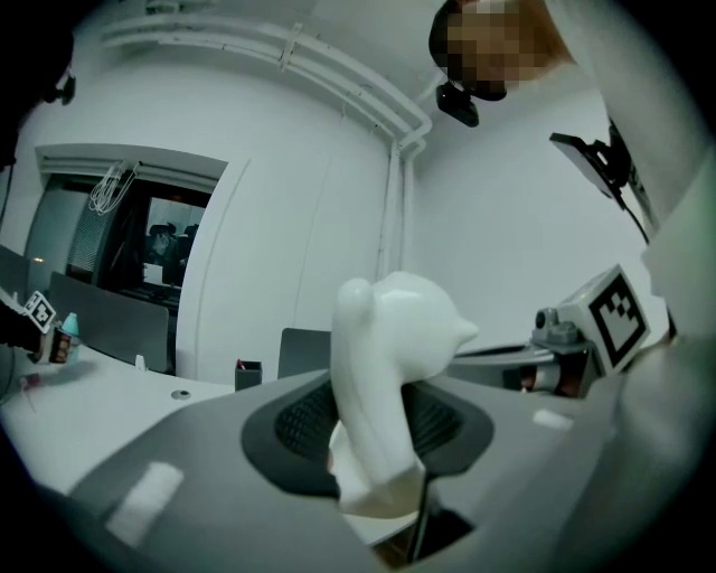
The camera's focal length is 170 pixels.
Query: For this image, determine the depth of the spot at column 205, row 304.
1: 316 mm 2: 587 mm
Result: 2: 587 mm
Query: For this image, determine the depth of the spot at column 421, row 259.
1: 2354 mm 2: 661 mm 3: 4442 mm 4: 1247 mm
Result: 4: 1247 mm
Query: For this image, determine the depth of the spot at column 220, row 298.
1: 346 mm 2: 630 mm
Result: 2: 630 mm
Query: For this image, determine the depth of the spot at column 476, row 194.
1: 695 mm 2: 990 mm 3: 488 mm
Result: 2: 990 mm
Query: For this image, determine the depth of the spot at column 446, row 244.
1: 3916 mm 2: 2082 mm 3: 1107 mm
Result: 3: 1107 mm
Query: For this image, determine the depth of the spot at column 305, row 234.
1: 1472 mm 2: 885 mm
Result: 2: 885 mm
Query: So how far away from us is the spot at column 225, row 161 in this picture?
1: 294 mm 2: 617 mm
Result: 2: 617 mm
